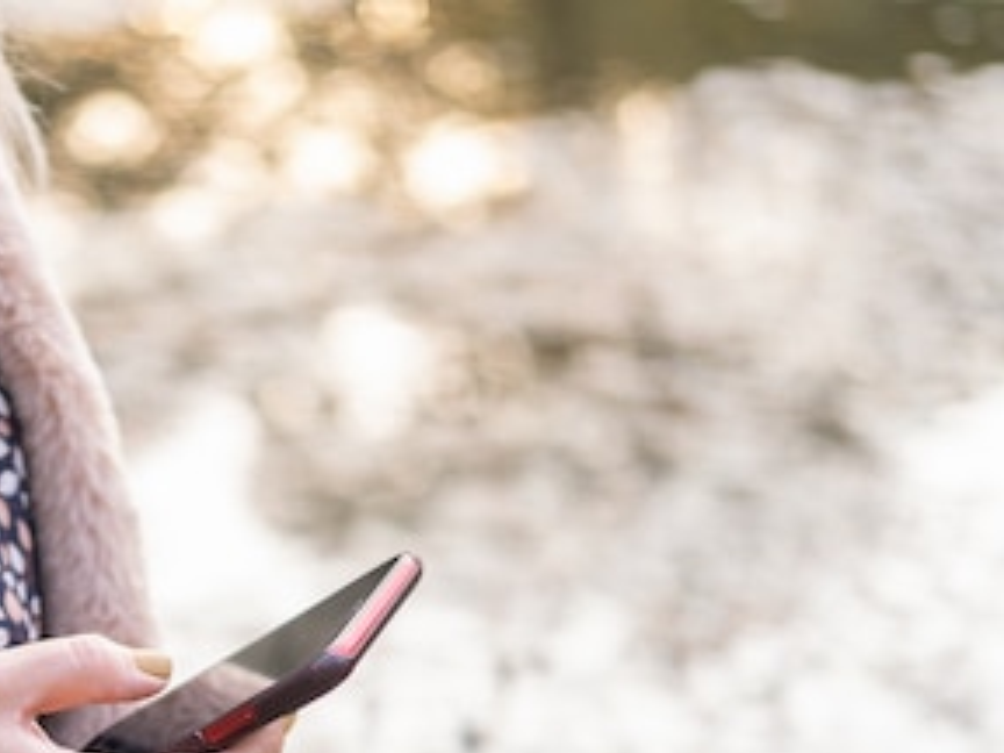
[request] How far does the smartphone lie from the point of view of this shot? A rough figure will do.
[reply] 1.1 m.
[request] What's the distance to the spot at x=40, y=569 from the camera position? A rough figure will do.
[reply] 1.3 m.
